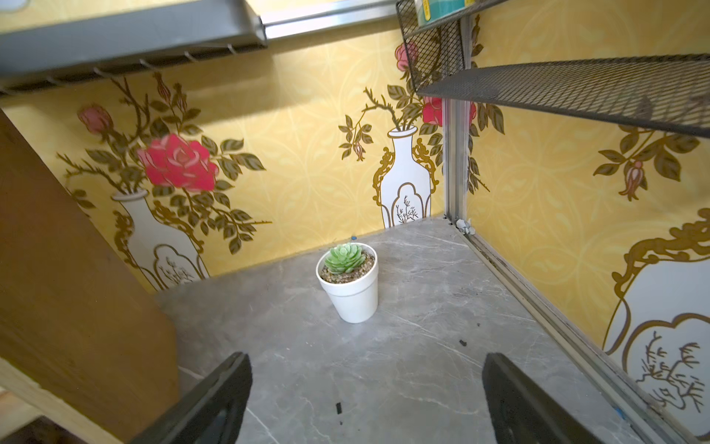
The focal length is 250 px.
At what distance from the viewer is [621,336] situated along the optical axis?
302 mm

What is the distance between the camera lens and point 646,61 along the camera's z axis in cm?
22.4

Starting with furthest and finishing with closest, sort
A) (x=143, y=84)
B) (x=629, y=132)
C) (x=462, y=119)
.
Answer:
1. (x=462, y=119)
2. (x=143, y=84)
3. (x=629, y=132)

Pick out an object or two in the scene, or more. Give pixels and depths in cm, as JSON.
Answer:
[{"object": "white pot", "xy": [351, 289], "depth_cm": 34.6}]

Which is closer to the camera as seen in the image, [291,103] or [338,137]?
[291,103]

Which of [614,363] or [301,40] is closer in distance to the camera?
[614,363]

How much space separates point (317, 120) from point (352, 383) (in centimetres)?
42.4

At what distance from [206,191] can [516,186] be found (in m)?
0.584

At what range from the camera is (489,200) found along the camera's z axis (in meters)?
0.512

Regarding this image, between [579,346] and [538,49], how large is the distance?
1.212ft

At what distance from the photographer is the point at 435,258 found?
49.3cm

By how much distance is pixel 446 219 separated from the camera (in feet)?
1.981

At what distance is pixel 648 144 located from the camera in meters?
0.247

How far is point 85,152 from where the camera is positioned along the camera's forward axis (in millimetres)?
430

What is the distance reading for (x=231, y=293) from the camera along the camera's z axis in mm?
511

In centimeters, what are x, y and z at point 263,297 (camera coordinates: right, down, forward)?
(-19.1, 13.4, 48.2)

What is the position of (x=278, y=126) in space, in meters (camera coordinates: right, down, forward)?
(-0.162, -0.173, 0.480)

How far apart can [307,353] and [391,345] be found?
0.123 meters
